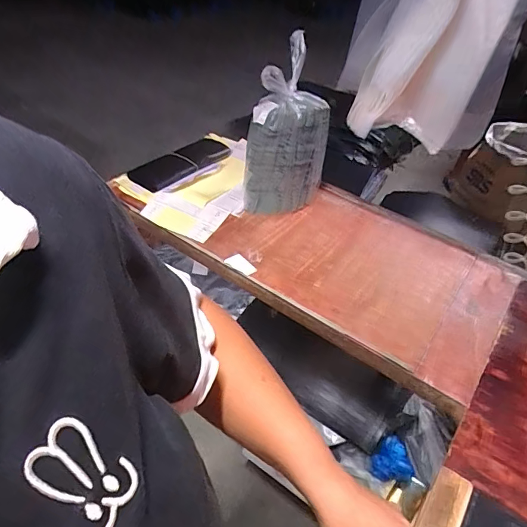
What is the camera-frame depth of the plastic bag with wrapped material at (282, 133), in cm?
111.4
